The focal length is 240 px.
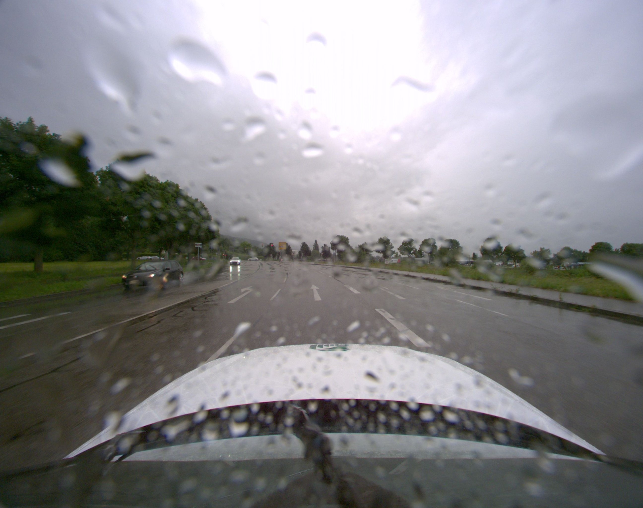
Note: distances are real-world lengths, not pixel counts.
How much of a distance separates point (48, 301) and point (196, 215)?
91.1 ft

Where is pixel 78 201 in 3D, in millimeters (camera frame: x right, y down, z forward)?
(-16736, -3396, 16259)

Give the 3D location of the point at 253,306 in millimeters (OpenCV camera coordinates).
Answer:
(-2367, 1753, 7858)

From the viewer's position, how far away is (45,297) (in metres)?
10.0

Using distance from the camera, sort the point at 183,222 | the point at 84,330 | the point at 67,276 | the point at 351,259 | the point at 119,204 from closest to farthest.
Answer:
the point at 84,330 → the point at 67,276 → the point at 119,204 → the point at 183,222 → the point at 351,259

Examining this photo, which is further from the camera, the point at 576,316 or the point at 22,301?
the point at 22,301

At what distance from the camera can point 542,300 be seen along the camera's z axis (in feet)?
29.3

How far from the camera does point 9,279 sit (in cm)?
1465

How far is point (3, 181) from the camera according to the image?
1358cm

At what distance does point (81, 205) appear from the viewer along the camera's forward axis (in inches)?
660

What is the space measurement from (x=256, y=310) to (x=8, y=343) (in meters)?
4.83

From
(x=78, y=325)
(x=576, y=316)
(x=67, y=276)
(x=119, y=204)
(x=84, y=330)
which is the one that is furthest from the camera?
(x=119, y=204)

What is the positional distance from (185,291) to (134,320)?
594 cm

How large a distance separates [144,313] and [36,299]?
670cm

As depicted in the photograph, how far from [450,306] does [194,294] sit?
1034 centimetres

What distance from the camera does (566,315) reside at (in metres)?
6.80

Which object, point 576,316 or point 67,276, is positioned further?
point 67,276

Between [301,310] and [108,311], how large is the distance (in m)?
6.09

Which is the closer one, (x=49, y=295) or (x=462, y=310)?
(x=462, y=310)

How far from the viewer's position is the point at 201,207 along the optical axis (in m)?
44.6

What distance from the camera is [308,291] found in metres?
11.2

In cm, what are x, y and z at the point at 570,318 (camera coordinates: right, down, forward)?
(653, 174, 643)

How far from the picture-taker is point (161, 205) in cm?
2573
